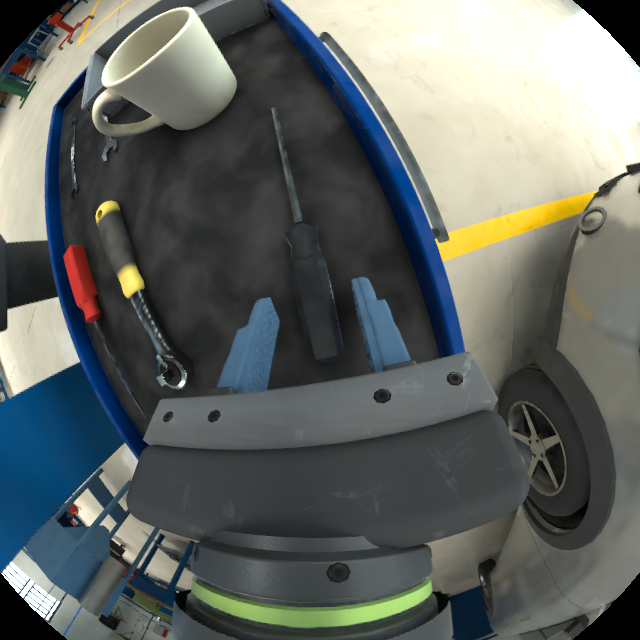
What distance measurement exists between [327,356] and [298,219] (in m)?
0.09

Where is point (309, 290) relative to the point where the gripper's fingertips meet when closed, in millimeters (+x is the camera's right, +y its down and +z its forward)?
(-2, -7, -1)

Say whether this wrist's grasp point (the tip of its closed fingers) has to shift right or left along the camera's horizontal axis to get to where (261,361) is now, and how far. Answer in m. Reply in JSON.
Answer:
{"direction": "left", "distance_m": 0.025}

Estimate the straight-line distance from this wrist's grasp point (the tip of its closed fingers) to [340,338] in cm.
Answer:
3.1

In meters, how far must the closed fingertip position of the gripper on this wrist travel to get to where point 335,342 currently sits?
0.03

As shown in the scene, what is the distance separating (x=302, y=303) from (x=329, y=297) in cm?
1.7

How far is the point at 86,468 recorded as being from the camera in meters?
0.37

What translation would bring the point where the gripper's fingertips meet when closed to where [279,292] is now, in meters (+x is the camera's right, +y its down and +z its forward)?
(-0.026, -0.008, 0.025)

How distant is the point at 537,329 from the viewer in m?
0.89

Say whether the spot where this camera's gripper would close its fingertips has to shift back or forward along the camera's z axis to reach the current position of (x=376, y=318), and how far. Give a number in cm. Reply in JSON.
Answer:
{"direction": "back", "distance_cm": 4.6}

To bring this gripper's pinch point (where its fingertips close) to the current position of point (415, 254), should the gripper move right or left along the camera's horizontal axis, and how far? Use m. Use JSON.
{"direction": "right", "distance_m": 0.072}

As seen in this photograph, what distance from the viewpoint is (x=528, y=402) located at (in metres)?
0.68

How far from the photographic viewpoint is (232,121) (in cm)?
14.8

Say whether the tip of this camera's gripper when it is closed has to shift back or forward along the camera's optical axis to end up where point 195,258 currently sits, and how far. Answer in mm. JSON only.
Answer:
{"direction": "forward", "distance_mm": 23}

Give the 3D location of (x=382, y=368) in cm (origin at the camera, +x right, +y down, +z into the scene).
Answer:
(2.2, 1.7, 8.5)

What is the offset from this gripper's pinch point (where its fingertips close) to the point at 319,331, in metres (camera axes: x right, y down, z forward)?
(0.004, 0.019, 0.004)

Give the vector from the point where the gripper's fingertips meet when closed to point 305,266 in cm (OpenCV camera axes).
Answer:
(-0.5, -2.1, -0.5)

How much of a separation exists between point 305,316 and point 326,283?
25mm

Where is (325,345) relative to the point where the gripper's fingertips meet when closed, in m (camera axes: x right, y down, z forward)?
(0.008, 0.029, 0.006)

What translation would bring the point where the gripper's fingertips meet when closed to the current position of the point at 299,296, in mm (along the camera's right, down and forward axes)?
(-9, -3, 1)
